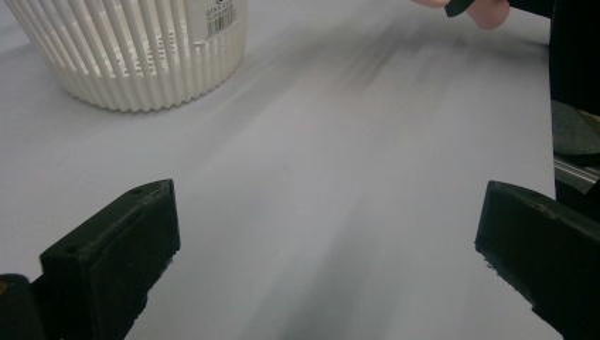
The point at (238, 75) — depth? 262 millimeters.
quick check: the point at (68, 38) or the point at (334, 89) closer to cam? The point at (68, 38).
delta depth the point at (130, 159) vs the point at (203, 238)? 27 millimeters.
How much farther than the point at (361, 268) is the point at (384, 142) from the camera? 66 millimeters.
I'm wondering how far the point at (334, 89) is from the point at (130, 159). 167 millimeters.
